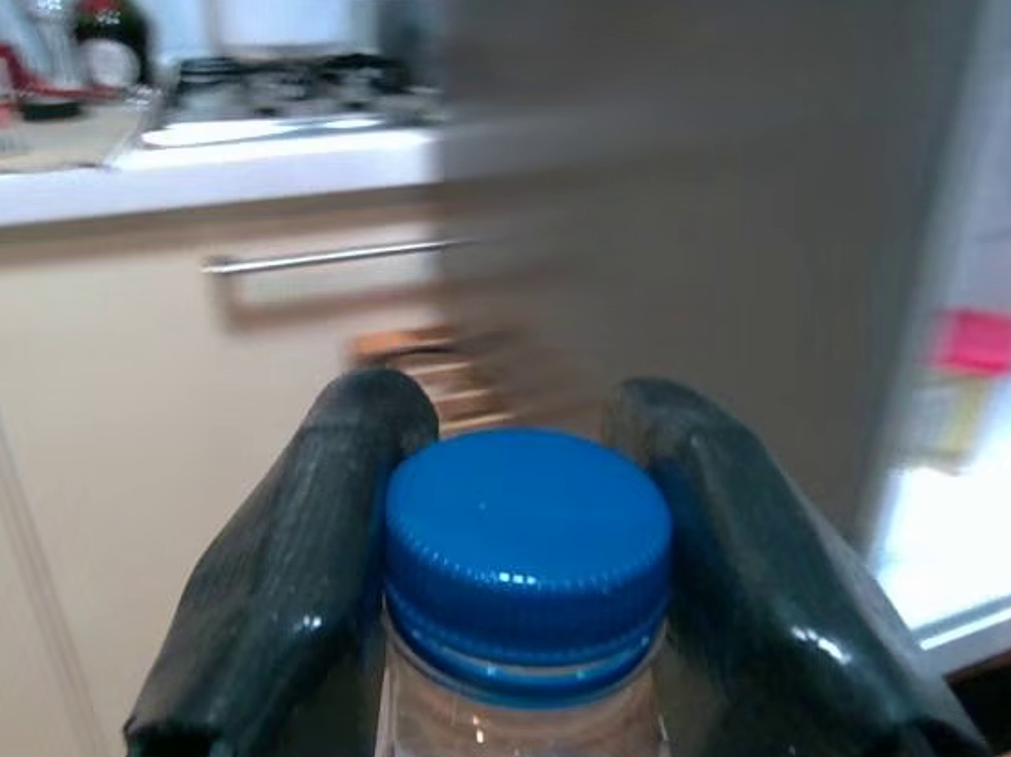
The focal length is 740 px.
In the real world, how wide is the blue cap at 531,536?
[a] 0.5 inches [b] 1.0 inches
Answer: [b]
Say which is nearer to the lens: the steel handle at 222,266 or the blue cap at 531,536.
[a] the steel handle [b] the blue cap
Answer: [b]
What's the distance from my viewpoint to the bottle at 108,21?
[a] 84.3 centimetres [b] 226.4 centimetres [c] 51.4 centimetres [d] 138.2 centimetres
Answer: [a]
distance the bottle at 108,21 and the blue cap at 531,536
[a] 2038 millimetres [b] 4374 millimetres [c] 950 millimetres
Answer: [c]
